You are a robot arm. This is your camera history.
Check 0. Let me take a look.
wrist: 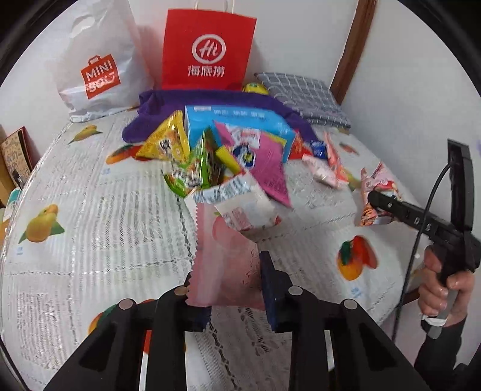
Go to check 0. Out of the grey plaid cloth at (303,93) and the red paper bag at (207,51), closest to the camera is the red paper bag.
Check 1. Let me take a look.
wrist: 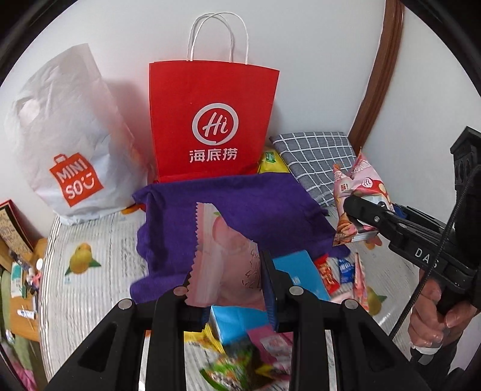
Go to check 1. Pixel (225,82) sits 25.0 centimetres from the camera.
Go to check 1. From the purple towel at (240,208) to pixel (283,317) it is 31.6 centimetres.
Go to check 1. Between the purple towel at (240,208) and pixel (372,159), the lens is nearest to the purple towel at (240,208).
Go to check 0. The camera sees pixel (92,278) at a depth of 11.9 centimetres.
